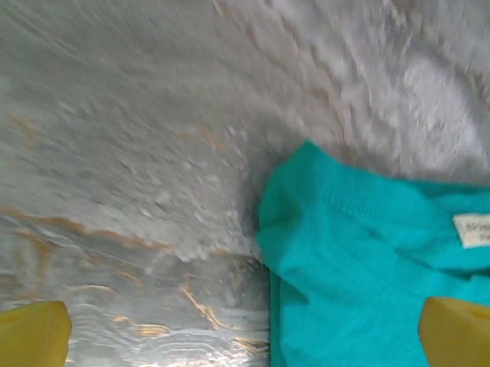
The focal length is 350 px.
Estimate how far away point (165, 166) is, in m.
0.142
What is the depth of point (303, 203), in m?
0.141
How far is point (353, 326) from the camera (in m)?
0.156
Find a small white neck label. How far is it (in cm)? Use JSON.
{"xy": [485, 228], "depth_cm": 17.9}
